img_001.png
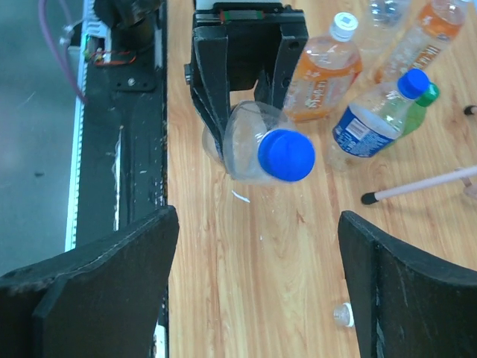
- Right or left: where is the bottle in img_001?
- Right
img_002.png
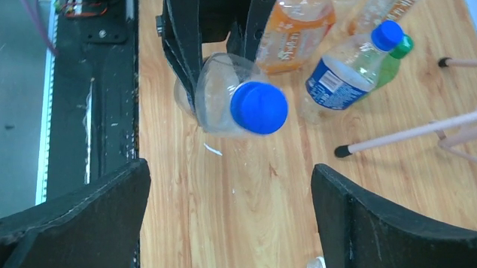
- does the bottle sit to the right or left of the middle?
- Right
